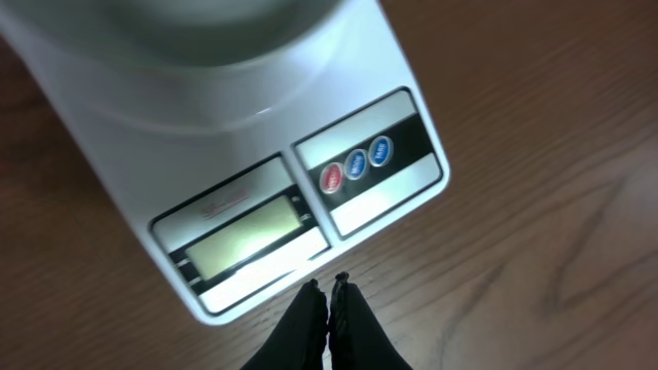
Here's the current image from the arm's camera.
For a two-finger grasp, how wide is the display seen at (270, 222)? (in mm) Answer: 18 millimeters wide.
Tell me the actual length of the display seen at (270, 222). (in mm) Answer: I'd guess 53 millimeters.
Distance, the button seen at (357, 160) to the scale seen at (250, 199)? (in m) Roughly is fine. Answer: Looks like 0.06 meters.
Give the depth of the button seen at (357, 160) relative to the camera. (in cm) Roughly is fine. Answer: Approximately 17 centimeters.
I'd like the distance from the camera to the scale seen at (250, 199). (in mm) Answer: 157 millimeters or so.
